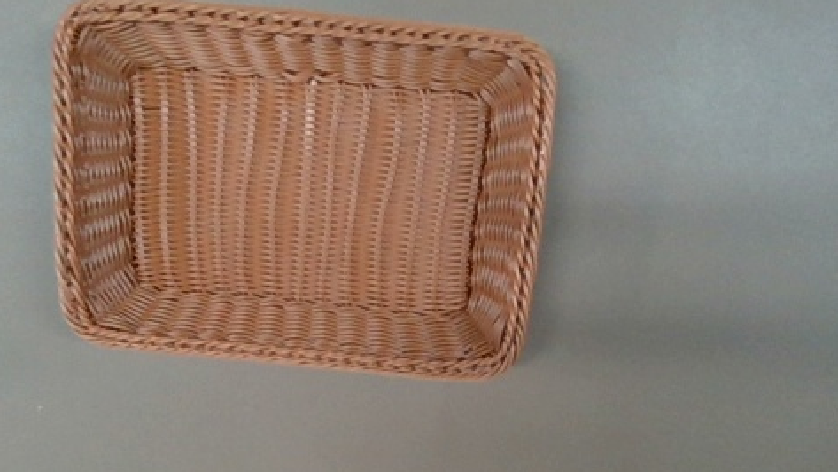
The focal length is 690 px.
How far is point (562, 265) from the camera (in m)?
0.557
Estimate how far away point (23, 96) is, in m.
0.532
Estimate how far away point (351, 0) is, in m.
0.514
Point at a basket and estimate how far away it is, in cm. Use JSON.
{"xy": [307, 188], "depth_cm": 54.0}
